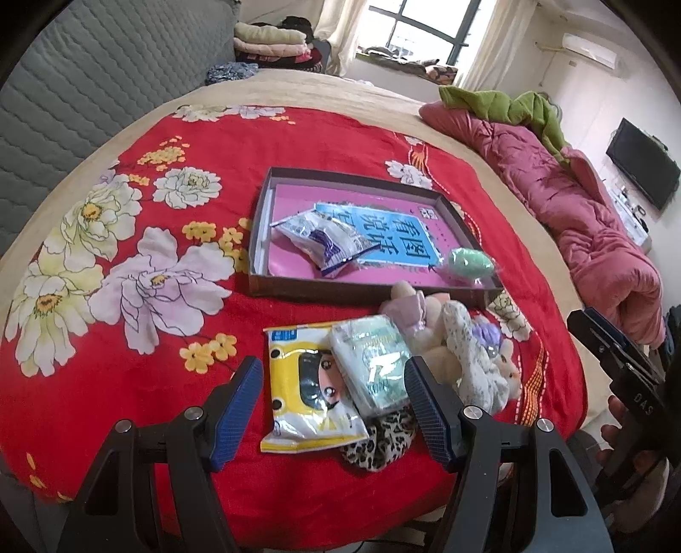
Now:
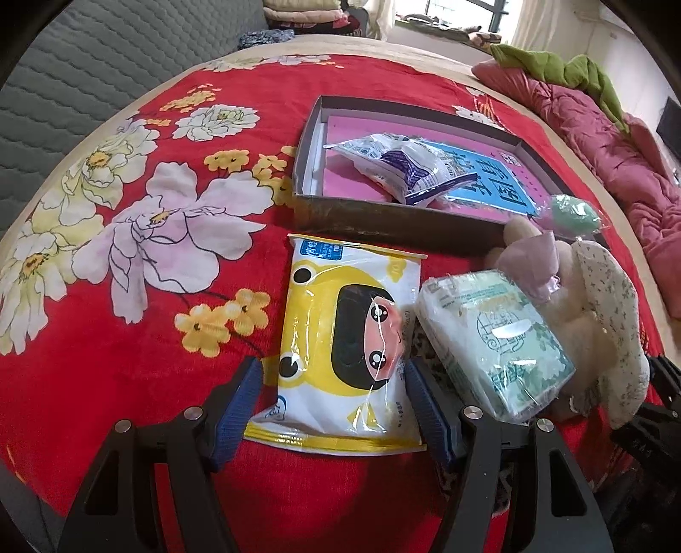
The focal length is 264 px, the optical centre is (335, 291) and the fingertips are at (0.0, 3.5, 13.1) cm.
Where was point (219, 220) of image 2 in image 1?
[202, 288]
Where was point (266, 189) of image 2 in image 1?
[229, 258]
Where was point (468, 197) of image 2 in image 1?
[377, 258]
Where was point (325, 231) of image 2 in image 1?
[269, 294]
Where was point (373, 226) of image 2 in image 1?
[300, 291]
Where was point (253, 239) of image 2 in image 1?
[224, 302]
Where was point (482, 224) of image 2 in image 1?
[374, 287]
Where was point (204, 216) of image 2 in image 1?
[191, 284]
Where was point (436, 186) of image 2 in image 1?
[345, 259]
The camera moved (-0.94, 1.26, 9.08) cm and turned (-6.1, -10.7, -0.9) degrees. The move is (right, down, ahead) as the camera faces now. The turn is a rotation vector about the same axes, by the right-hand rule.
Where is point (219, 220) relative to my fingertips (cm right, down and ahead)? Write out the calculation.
Match in image 1: (202, 288)
Lens distortion: too large to triangulate
Depth ≈ 14.0 cm
Right of the camera ≈ -6.8 cm
Down from the camera ≈ -4.2 cm
From the fingertips = (right, down, depth) − fingertips = (-6.8, -4.2, 14.0) − (0.0, 3.5, 13.1) = (-6.8, -7.7, 0.9) cm
Between the fingers? no
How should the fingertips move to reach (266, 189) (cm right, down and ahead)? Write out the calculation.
Match in image 1: (229, 258)
Lens distortion: too large to triangulate
Depth ≈ 18.1 cm
Right of the camera ≈ -5.2 cm
Down from the camera ≈ -7.6 cm
From the fingertips = (right, down, depth) − fingertips = (-5.2, -7.6, 18.1) − (0.0, 3.5, 13.1) = (-5.2, -11.1, 5.0) cm
Between the fingers? no
